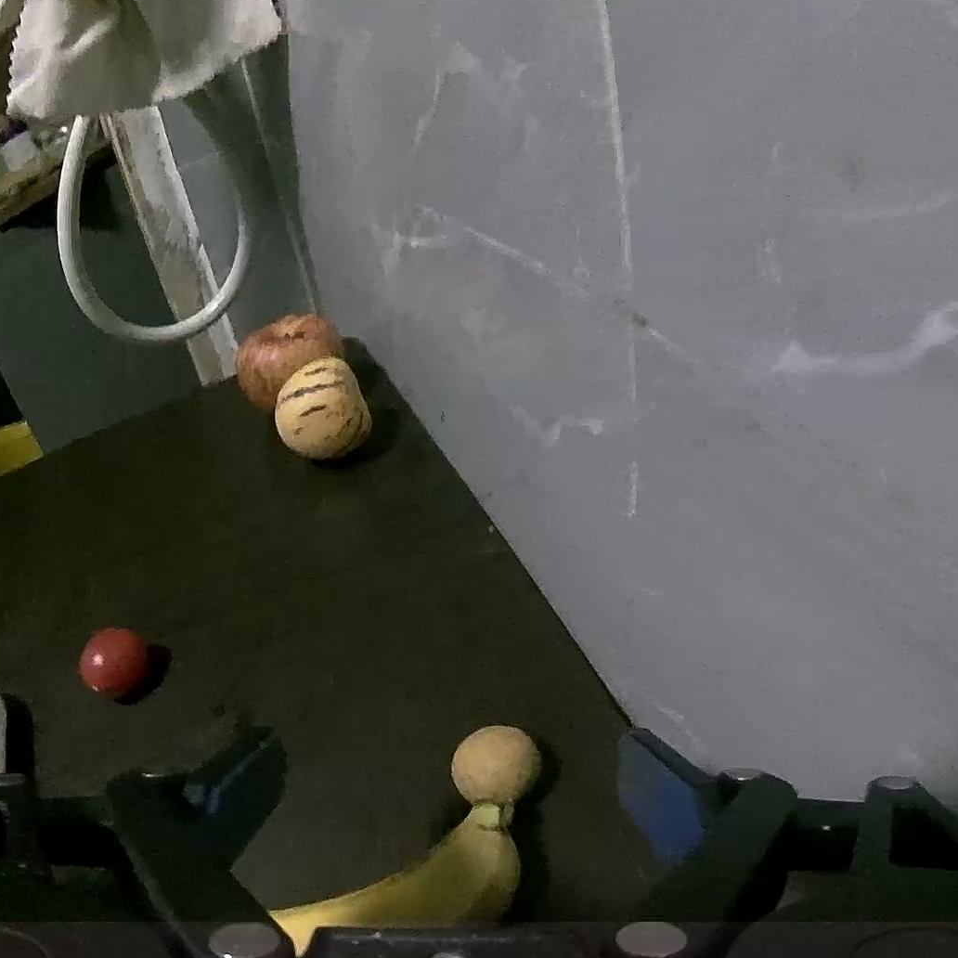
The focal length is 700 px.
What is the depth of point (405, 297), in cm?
31.6
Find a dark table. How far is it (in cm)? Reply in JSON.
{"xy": [300, 584], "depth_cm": 31.1}
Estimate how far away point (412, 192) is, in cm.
24.3
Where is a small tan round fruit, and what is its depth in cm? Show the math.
Position in the image: (497, 763)
Opposite edges: (451, 766), (541, 766)
Apparent size = 541 - 451 = 90 px
Real size ≈ 2.8 cm
Distance = focal length · real size / apparent size = 700 · 2.8 / 90 = 21.8 cm
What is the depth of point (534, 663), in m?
0.260
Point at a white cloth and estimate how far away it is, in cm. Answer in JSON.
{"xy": [134, 17], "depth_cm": 33.5}
